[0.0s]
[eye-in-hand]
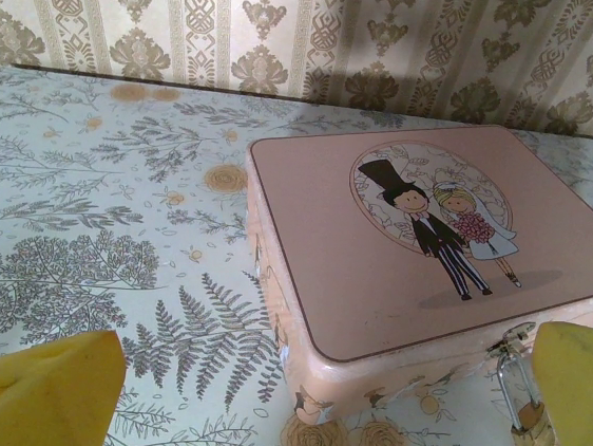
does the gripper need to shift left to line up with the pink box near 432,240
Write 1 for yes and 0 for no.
0

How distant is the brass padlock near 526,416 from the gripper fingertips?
0.225 meters

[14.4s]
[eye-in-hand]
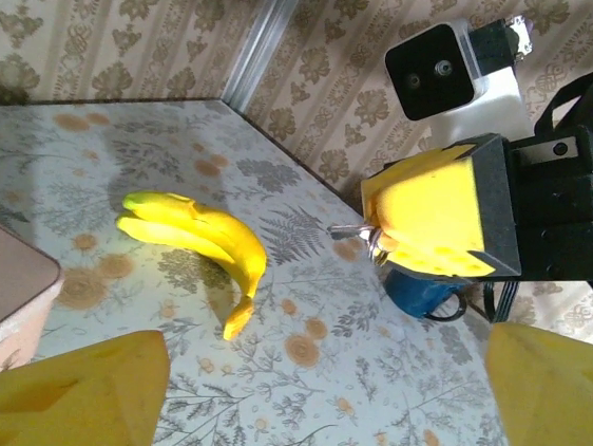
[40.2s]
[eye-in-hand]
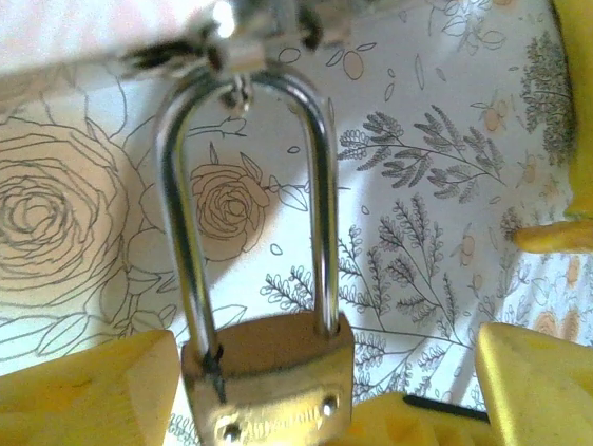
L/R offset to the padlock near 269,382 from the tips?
0.011 meters left

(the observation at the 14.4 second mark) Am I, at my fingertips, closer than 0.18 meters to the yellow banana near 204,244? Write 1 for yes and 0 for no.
0

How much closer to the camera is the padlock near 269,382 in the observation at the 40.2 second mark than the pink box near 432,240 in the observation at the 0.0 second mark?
0.177 meters

